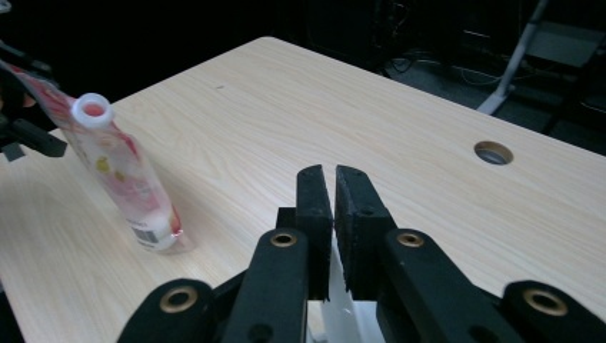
depth from camera for the spot at [445, 55]
Give it in mm.
Answer:
1781 mm.
depth from camera for the spot at [385, 59]
Give it in mm.
Answer:
1737 mm.
depth from camera for the spot at [590, 135]
Give it in mm.
Answer:
1232 mm.
depth from camera for the spot at [92, 99]
Give it in mm.
Answer:
189 mm.
depth from camera for the spot at [390, 115]
Give it in mm.
Answer:
487 mm.
